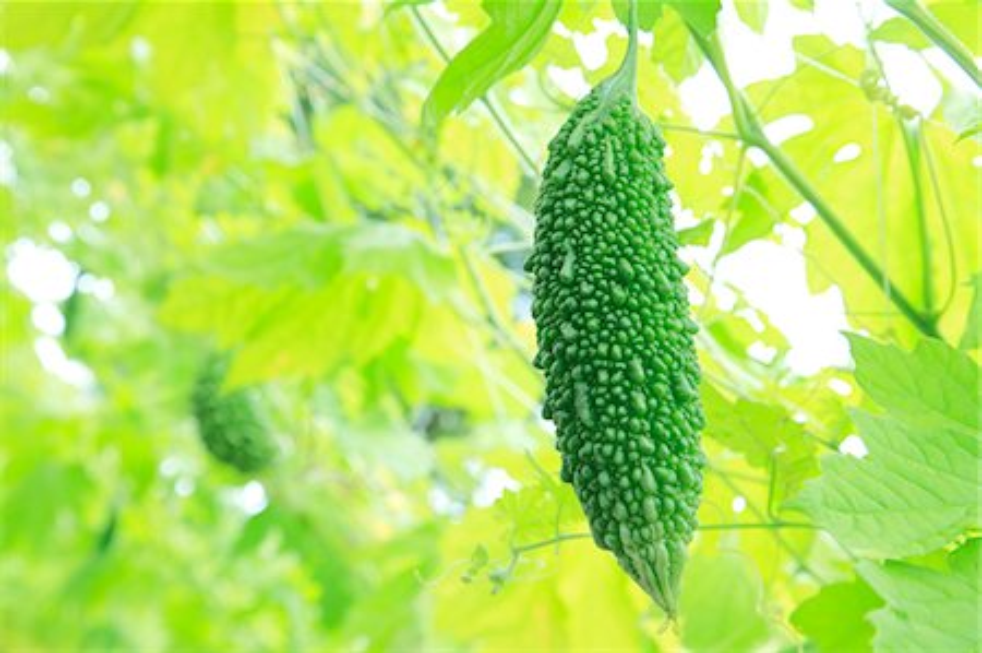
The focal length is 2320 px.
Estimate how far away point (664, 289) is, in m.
0.921
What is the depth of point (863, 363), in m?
0.971
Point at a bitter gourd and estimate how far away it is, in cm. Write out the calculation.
Position in the image: (618, 335)
Edge pixels: (631, 42), (671, 614)
Apparent size = sqrt((671 - 631)^2 + (614 - 42)^2) = 573 px
Actual size ≈ 22.5 cm
Depth = focal length * actual size / apparent size = 2320 * 22.5 / 573 = 91.1 cm
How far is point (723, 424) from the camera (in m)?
1.101
